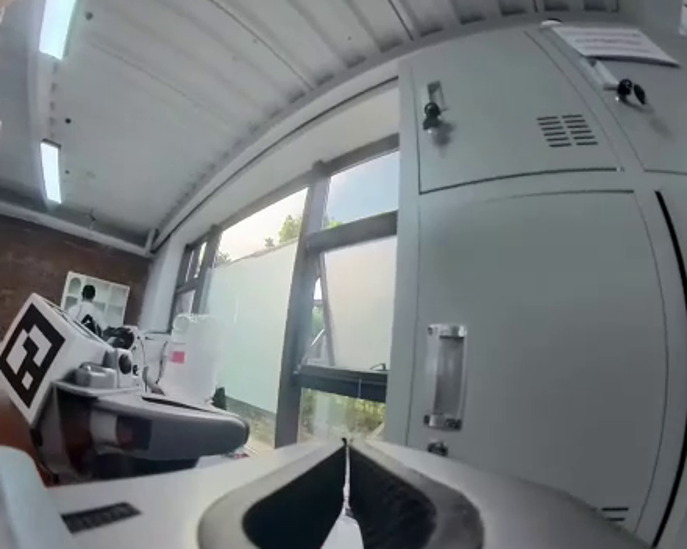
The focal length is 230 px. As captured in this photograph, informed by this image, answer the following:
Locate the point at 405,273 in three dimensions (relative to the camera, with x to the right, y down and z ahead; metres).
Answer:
(0.074, -0.002, 0.279)

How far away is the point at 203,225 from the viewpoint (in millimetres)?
2673

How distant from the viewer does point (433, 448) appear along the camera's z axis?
0.185 m

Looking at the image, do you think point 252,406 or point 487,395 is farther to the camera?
point 252,406

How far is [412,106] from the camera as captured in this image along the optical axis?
382 millimetres

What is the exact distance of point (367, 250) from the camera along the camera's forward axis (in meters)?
1.329

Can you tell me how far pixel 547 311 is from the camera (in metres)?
0.176

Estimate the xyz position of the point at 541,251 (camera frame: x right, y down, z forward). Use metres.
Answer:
(0.197, -0.031, 0.198)

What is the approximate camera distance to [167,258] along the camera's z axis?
2.877m

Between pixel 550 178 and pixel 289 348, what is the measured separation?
1.338 meters

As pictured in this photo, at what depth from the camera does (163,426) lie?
10.1 centimetres

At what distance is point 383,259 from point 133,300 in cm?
388.7

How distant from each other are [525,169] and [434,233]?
0.453ft

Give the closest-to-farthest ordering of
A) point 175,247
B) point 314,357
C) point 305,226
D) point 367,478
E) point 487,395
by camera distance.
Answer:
point 367,478, point 487,395, point 314,357, point 305,226, point 175,247

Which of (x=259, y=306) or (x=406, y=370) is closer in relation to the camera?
(x=406, y=370)

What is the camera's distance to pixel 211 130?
5.870 feet

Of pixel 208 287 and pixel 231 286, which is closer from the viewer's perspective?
pixel 231 286

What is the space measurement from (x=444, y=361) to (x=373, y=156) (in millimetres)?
1590

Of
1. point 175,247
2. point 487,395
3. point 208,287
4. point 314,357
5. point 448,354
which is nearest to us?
point 487,395

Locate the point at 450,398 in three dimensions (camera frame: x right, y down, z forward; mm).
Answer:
(107, 119, 197)

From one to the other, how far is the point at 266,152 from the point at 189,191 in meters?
1.426

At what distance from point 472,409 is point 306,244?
1431mm

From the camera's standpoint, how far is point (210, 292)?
2321 mm
